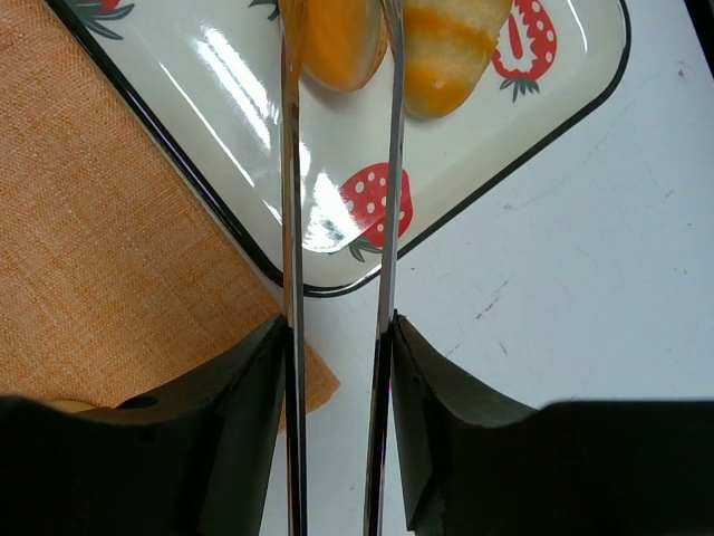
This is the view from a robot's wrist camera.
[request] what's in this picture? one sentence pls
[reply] A gripper holds two long thin prongs over a white dark-rimmed tray with strawberry designs and two bread-like items on it, next to an orange cloth on a white surface.
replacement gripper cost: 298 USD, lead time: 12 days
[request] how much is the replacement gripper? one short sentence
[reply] The replacement gripper costs 298 USD.
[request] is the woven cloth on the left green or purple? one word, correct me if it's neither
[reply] Orange
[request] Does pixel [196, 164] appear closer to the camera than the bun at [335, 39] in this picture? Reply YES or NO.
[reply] NO
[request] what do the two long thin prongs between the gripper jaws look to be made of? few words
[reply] Shiny metal
